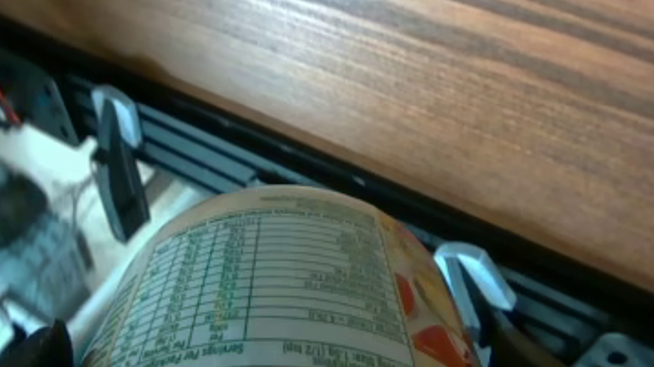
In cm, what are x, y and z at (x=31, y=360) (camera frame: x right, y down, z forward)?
(-4.0, 2.4, 7.8)

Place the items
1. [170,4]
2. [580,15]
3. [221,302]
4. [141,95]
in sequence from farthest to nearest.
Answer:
[141,95]
[170,4]
[580,15]
[221,302]

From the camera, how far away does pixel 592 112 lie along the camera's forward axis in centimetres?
20.8

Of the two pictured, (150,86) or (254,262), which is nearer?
(254,262)

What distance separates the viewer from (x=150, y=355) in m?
0.073

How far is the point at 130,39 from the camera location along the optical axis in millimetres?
304

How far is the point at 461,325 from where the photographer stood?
0.309 ft

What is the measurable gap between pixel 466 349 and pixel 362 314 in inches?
0.74

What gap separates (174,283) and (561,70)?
163 millimetres

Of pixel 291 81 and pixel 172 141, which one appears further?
pixel 172 141

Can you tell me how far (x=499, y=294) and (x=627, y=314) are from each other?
4.9 cm

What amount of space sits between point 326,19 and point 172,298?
172 millimetres

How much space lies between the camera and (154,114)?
0.316 metres

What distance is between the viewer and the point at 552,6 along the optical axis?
0.614 feet

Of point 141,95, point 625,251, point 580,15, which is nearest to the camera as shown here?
point 580,15

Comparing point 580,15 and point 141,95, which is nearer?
point 580,15

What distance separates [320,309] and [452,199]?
208 mm

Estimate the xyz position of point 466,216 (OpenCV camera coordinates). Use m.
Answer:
(0.063, 0.014, 0.277)

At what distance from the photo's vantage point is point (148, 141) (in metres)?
0.337

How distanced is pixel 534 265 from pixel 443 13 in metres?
0.121

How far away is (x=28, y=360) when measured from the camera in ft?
0.255

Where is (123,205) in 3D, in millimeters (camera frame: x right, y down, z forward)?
(-127, 14, 363)

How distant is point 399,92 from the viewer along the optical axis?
0.243m
